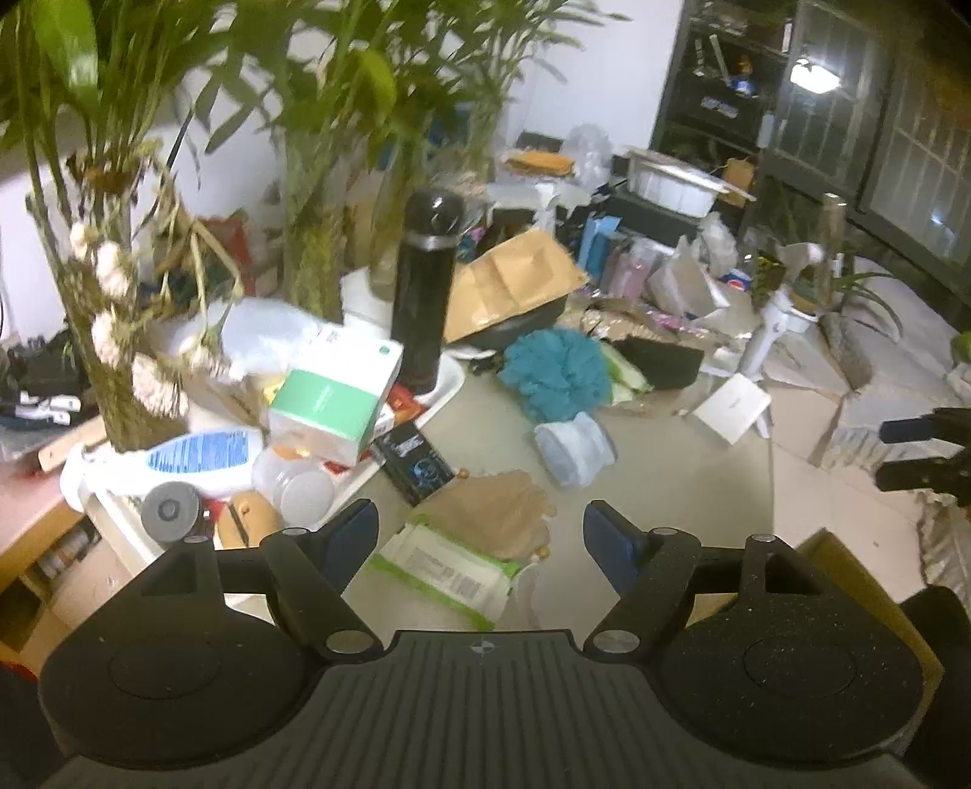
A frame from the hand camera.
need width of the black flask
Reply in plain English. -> The breadth of the black flask is about 5.6 centimeters.
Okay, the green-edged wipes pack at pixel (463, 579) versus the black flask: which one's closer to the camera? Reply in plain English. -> Comparing how far the green-edged wipes pack at pixel (463, 579) and the black flask are from the camera, the nearer is the green-edged wipes pack.
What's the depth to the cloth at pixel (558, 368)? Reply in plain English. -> From the lens, the cloth at pixel (558, 368) is about 48.9 centimeters away.
